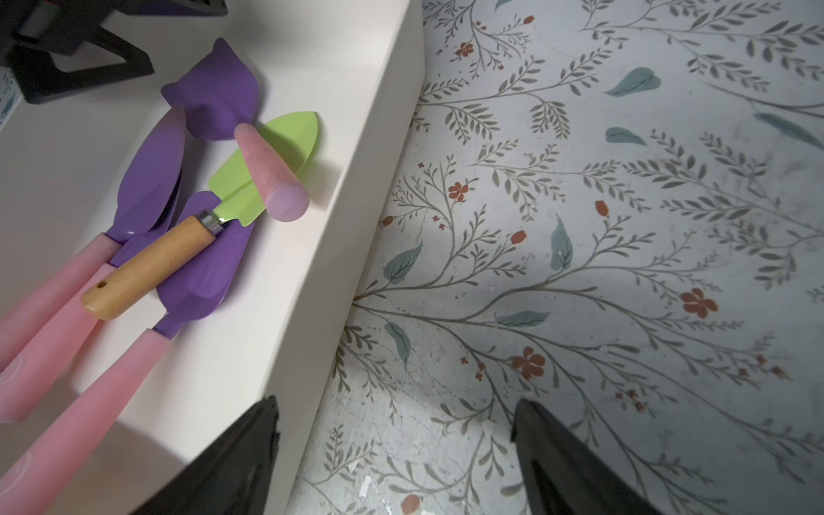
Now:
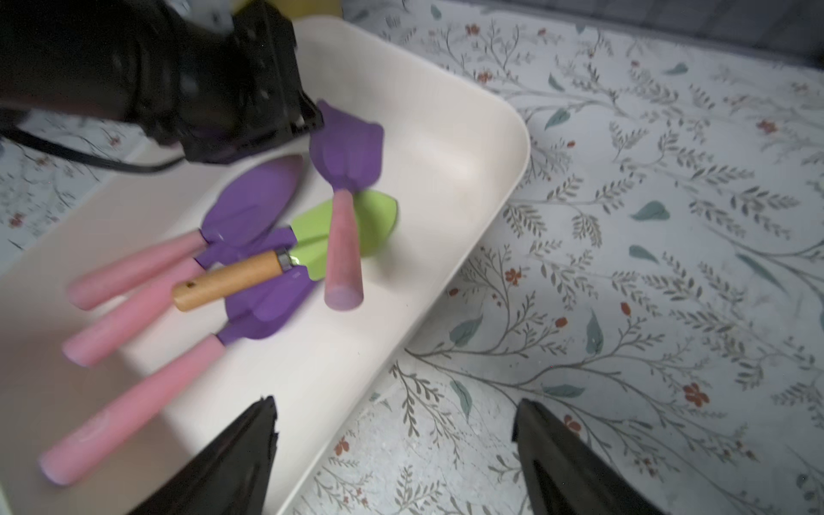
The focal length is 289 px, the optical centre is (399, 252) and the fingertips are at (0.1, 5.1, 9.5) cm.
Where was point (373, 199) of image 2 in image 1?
[281, 126]
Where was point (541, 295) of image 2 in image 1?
[493, 208]
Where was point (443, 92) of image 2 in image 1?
out of view
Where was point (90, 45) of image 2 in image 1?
out of view
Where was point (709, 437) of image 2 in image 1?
[718, 354]
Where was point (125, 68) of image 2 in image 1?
out of view
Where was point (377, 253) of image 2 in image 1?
[304, 182]
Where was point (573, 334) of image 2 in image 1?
[533, 249]
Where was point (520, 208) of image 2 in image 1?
[466, 109]
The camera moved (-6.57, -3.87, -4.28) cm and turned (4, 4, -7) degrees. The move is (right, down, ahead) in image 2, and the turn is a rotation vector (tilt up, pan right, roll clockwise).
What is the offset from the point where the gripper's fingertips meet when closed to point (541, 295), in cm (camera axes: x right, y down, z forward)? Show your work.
Same point in image 1: (493, 208)
Lens distortion: small
With the camera's turn undone = (493, 208) rotated by (-4, -4, 7) degrees = (474, 239)
Disparity in x = 474 - 541 = -67 px
Pixels from centre = 474 - 399 = 75 px
Depth = (focal length * move right - pixels from centre * move ahead) / disparity = (289 * (-6.57) - 75 * (-4.28)) / (-67) = (-1898.73 - (-321)) / (-67) = -1577.73 / (-67) = 23.5 cm
Right of the camera ≈ 11.6 cm
Down from the camera ≈ 3.3 cm
From the fingertips = (right, down, depth) - fingertips = (11.6, 3.3, 23.5) - (0.1, 5.1, 9.5) = (11.5, -1.8, 14.0) cm
Between the fingers? no
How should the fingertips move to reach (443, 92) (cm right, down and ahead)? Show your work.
Same point in image 1: out of view, so can't triangulate
Depth by eye ≈ 24.3 cm
Right of the camera ≈ 3.8 cm
Down from the camera ≈ -12.6 cm
From the fingertips = (right, down, depth) - fingertips = (3.8, -12.6, 24.3) - (0.1, 5.1, 9.5) = (3.7, -17.7, 14.8) cm
Between the fingers? no
